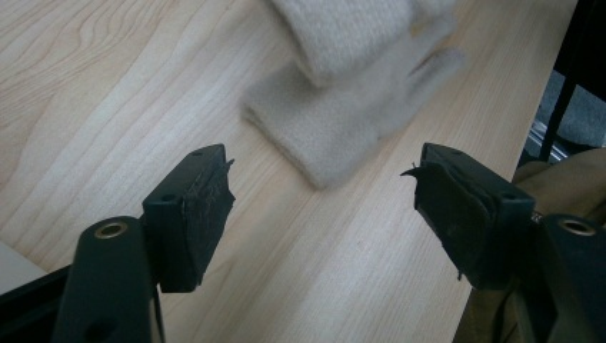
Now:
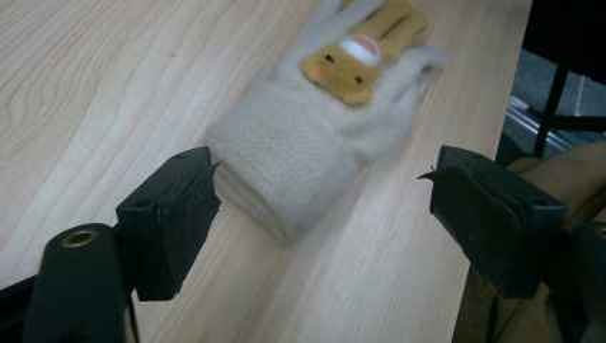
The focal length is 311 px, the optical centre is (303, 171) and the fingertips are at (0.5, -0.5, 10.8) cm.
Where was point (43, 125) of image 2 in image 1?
[107, 51]
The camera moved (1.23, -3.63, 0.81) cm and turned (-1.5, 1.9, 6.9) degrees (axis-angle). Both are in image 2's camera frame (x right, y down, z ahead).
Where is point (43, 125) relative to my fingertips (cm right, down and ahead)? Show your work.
In image 1: (107, 51)
Lens distortion: small
Corrected for the turn = (107, 51) rotated by (1.5, -1.9, -6.9) degrees = (76, 65)
Parallax in y = 65 − 125 = -60 px
Pixels from centre = 65 − 171 = -106 px
Depth = (focal length × move down − pixels from centre × move ahead) ÷ parallax = (311 × (-3.63) − (-106) × 0.81) ÷ (-60) = (-1128.93 − (-85.86)) ÷ (-60) = -1043.07 ÷ (-60) = 17.4 cm
Right of the camera = (x − centre x) × depth ÷ focal length = (43 − 303) × 17.4 ÷ 311 = -14.5 cm
Down from the camera = (y − centre y) × depth ÷ focal length = (125 − 171) × 17.4 ÷ 311 = -2.6 cm
From the fingertips = (right, down, depth) − fingertips = (-14.5, -2.6, 17.4) − (0.5, -0.5, 10.8) = (-15.0, -2.1, 6.6) cm
Is that point where the fingertips would close? no
